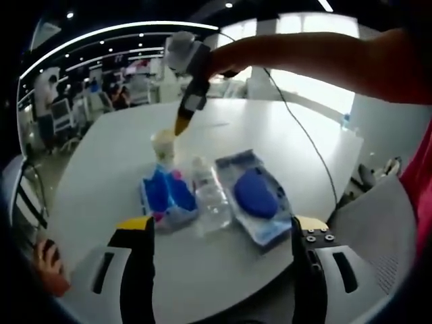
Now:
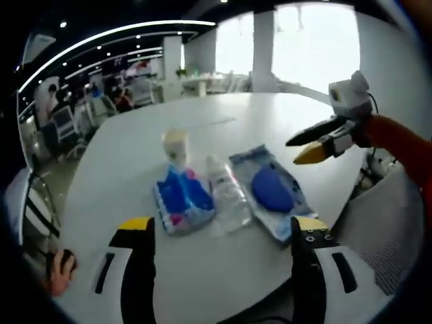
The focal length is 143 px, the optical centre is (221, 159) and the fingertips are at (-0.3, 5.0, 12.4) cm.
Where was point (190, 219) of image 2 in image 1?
[172, 217]
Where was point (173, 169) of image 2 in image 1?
[161, 168]
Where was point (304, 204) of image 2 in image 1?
[288, 210]
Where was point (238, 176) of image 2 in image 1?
[222, 179]
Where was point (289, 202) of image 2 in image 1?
[272, 208]
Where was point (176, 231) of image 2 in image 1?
[158, 229]
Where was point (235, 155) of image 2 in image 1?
[222, 158]
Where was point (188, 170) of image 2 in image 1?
[175, 170]
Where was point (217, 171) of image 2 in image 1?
[203, 173]
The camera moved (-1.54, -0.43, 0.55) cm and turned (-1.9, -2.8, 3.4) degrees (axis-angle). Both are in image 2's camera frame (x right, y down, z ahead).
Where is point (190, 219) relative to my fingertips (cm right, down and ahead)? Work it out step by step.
Match in image 1: (172, 217)
Lens distortion: small
With the camera's turn undone = (172, 217) rotated by (1.9, 2.8, -3.4) degrees = (184, 213)
Shift in x = 184 - 190 = -6 px, too small to triangulate
Depth ≈ 21.8 cm
Right of the camera ≈ -5.1 cm
Down from the camera ≈ 9.9 cm
Offset = (right, down, depth) - fingertips = (-5.1, 9.9, 21.8) - (-0.3, 5.0, 12.4) = (-4.8, 4.9, 9.4) cm
Would closing now pinch that exact spot? no
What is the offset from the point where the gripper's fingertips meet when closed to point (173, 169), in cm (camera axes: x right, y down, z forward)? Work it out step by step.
Match in image 1: (161, 168)
Lens distortion: small
With the camera's turn undone = (161, 168) rotated by (1.9, 2.8, -3.4) degrees = (170, 166)
Shift in x = 170 - 173 = -3 px, too small to triangulate
Depth ≈ 29.4 cm
Right of the camera ≈ -10.3 cm
Down from the camera ≈ 2.1 cm
Offset = (right, down, depth) - fingertips = (-10.3, 2.1, 29.4) - (-0.3, 5.0, 12.4) = (-10.0, -2.9, 17.0) cm
Would closing now pinch that exact spot? no
